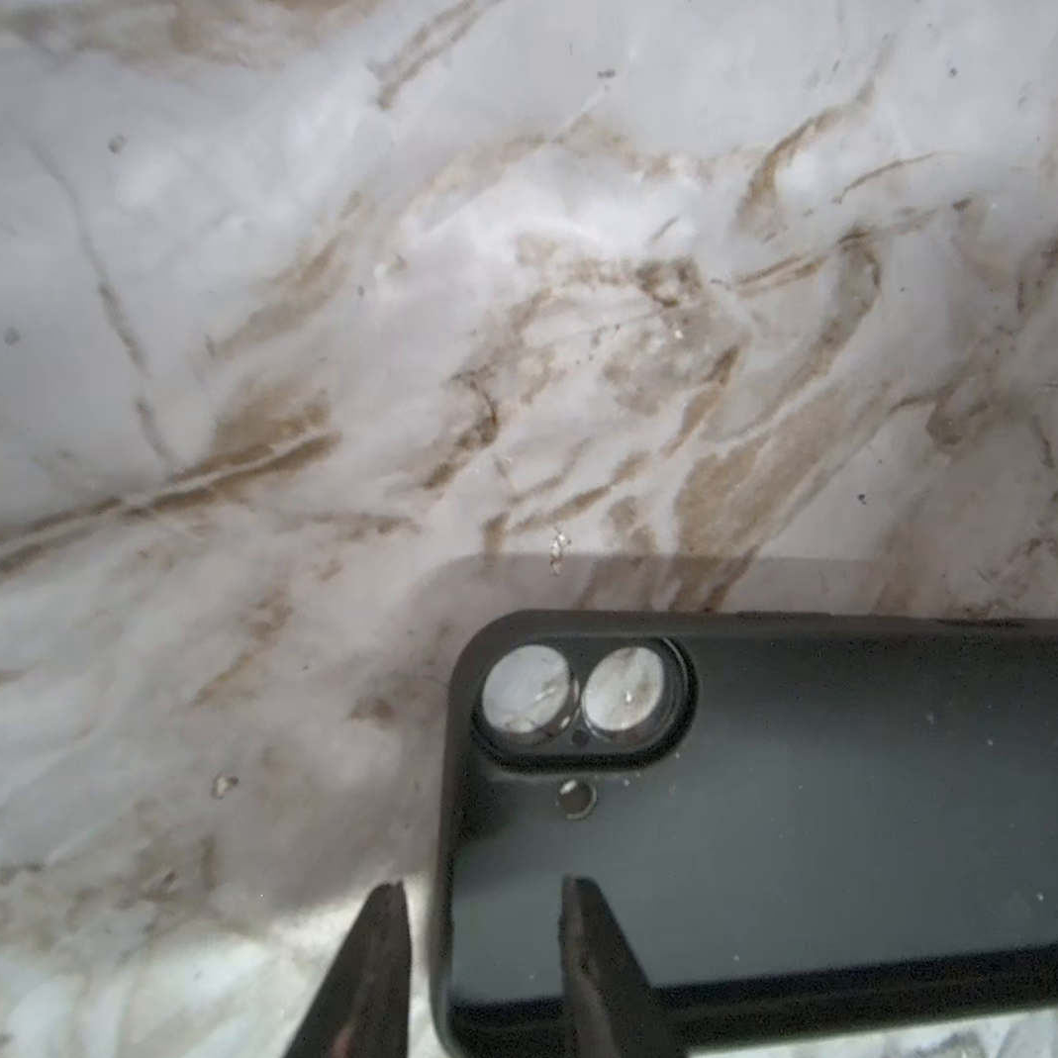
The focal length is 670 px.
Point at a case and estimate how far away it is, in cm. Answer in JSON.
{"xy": [837, 846], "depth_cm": 13.0}
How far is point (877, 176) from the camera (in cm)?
11.7
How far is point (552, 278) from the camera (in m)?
0.108
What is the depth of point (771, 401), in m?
0.118
